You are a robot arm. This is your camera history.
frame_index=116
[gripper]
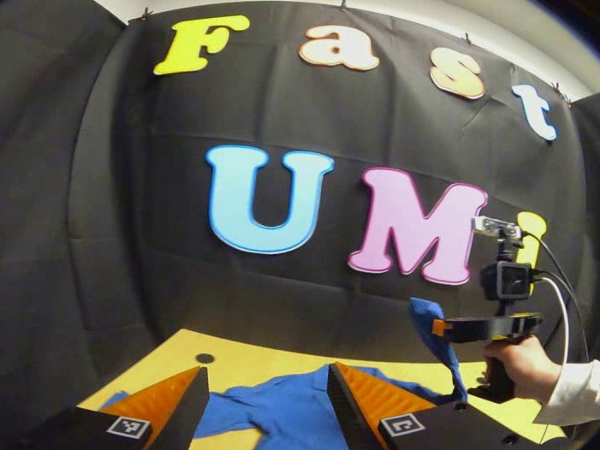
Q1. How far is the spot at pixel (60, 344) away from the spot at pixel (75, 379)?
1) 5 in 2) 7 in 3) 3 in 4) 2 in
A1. 2

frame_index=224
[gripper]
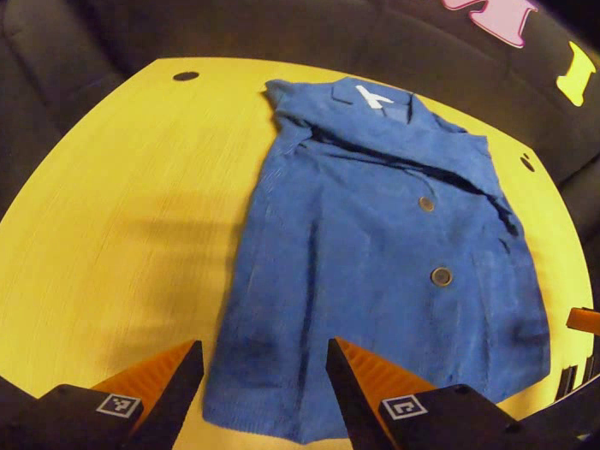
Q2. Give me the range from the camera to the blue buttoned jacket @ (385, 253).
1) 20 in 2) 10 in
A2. 2

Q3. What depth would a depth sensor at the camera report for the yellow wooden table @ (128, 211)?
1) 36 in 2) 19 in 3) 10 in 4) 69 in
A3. 3

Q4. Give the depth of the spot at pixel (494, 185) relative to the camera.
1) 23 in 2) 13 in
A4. 2

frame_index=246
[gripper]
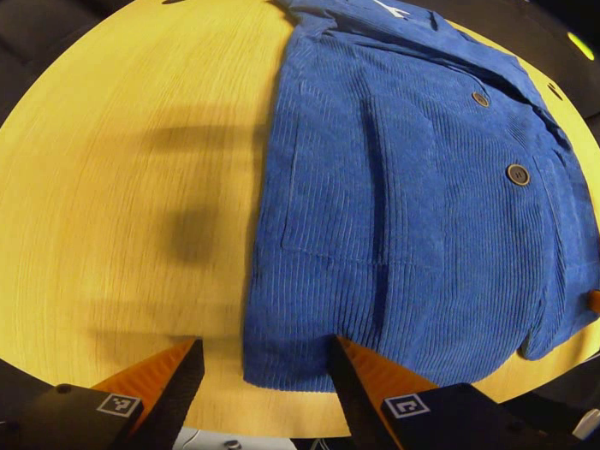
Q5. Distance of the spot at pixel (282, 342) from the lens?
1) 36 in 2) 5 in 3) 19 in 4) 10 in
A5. 2

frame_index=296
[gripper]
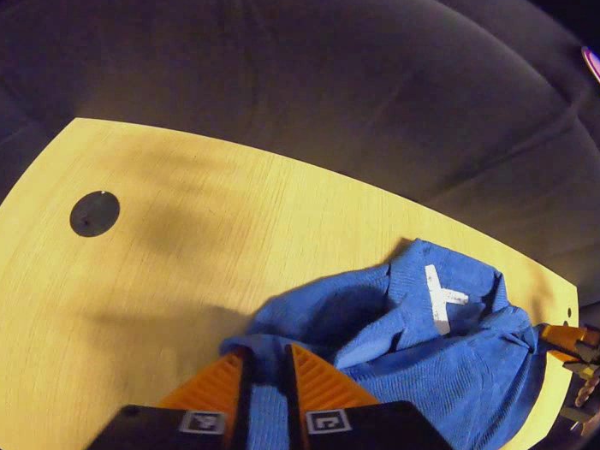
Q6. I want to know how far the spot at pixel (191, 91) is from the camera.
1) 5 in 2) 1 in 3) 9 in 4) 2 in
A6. 3

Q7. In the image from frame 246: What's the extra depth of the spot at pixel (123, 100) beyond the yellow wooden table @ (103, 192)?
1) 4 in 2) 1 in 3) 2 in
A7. 2

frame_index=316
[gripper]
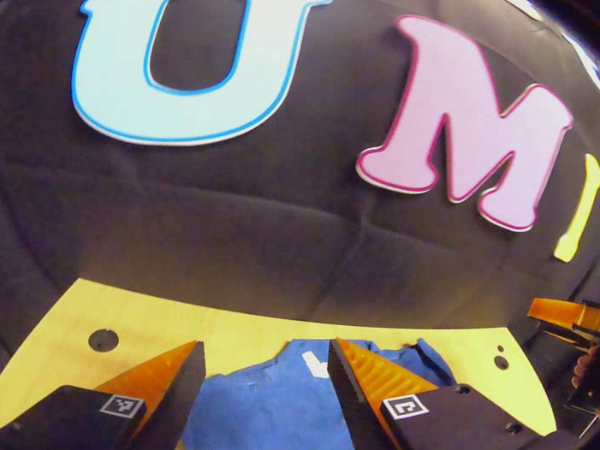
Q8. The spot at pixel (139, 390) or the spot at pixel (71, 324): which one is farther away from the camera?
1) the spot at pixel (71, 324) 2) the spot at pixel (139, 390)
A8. 1

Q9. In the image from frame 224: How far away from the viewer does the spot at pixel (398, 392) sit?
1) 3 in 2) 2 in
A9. 1

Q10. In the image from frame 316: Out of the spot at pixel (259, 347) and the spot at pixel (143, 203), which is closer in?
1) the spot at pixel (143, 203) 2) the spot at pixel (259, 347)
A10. 1

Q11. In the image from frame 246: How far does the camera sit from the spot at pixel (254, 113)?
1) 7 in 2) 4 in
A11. 1

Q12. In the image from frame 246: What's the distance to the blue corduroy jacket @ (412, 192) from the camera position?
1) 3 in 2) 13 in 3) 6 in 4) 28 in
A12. 3

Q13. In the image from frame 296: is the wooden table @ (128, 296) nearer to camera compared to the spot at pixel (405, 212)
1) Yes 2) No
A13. 1

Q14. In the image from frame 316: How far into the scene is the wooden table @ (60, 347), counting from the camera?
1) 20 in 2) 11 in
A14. 2

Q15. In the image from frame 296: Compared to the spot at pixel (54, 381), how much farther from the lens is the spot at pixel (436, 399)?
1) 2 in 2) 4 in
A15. 1

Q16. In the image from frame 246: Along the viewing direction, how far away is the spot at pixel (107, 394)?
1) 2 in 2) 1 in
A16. 1

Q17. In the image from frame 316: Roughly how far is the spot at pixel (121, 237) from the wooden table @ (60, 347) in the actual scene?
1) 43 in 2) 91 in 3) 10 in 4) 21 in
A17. 3

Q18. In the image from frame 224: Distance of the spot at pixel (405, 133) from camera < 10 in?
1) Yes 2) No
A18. 2

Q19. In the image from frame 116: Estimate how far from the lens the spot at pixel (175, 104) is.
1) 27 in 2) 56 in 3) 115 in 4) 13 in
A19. 1

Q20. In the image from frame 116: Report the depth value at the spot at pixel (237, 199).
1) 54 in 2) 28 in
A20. 2

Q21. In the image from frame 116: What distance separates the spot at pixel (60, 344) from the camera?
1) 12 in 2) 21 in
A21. 2

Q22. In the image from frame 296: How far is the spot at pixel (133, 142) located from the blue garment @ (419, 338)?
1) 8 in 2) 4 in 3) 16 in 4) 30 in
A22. 3

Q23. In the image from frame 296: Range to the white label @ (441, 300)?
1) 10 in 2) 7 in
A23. 1

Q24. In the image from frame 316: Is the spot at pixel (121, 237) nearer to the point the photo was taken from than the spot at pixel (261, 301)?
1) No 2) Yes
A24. 2

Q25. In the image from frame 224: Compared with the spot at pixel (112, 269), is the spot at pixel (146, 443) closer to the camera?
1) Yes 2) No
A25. 1

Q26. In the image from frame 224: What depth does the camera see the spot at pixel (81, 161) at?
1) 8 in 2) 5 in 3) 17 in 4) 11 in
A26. 4

